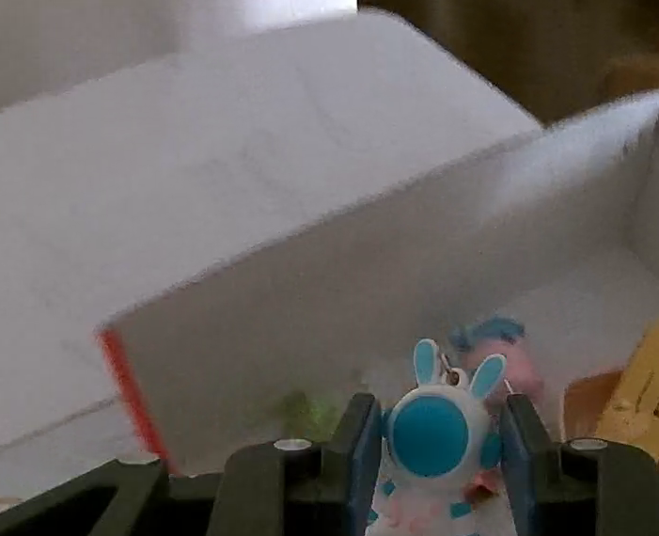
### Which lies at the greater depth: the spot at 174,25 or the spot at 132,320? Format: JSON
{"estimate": "spot at 174,25"}

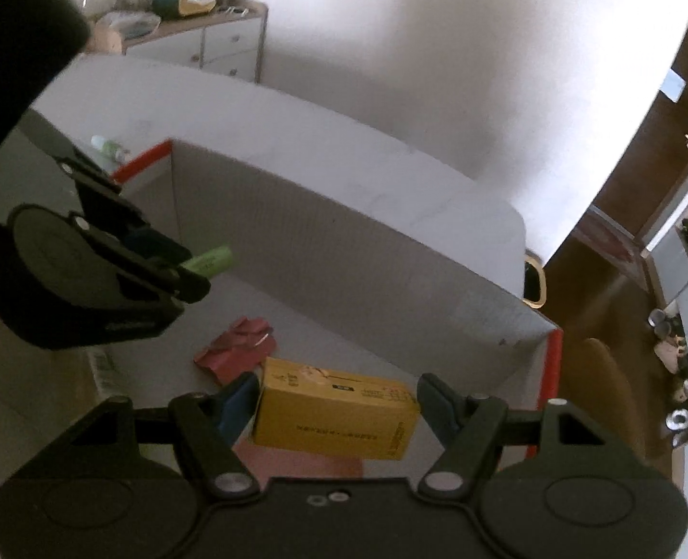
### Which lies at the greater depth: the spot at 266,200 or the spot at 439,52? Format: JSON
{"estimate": "spot at 439,52"}

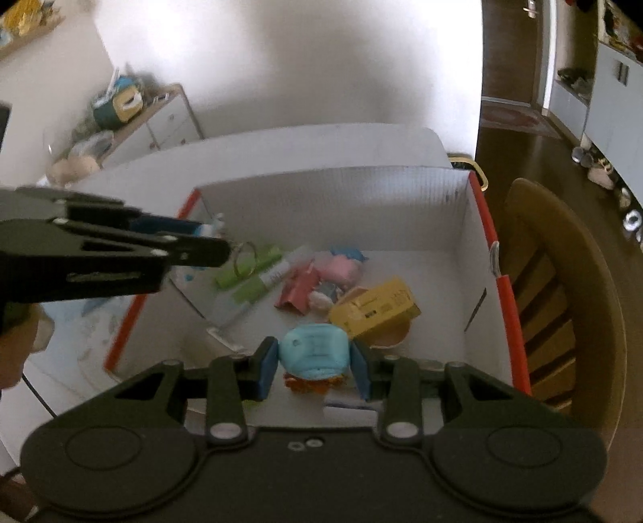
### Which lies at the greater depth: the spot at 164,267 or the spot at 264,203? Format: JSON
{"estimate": "spot at 264,203"}

